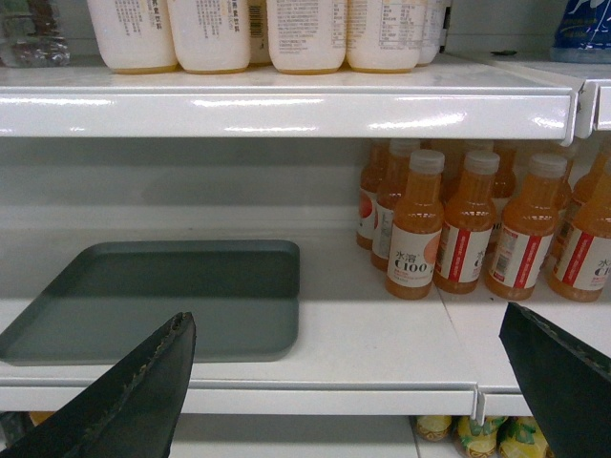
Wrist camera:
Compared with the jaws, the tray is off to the left.
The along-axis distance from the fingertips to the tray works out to 331 millimeters.
